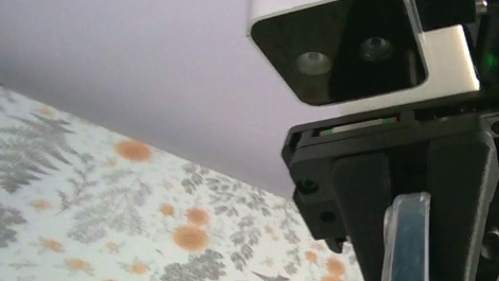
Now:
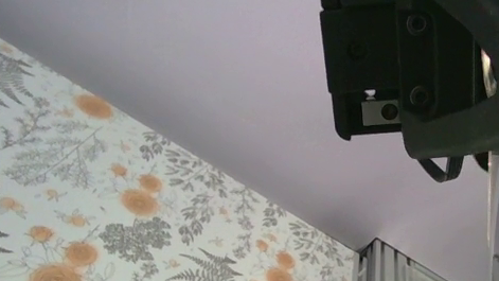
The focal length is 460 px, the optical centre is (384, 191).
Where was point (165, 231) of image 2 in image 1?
[219, 261]
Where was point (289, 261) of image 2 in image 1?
[339, 267]
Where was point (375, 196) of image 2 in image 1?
hidden
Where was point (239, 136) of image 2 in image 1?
[272, 151]
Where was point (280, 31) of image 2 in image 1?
hidden
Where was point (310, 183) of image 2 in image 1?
hidden
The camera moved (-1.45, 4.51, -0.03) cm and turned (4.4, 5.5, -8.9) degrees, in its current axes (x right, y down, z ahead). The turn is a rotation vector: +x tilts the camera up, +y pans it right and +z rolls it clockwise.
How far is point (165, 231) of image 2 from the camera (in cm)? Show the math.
In image 1: (219, 261)
Lens distortion: small
Without the rotation = (219, 261) rotated by (-4.4, -5.5, 8.9) degrees = (152, 270)
Parallax in y = 270 - 231 = 39 px
Pixels from centre = 270 - 191 = 79 px
Depth = (focal length * move down - pixels from centre * move ahead) / parallax = (460 * 4.51 - 79 * (-0.03)) / 39 = (2074.6 - (-2.37)) / 39 = 2076.97 / 39 = 53.3 cm
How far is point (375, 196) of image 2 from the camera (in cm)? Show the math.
In image 1: hidden, so can't triangulate
Depth: about 79.2 cm
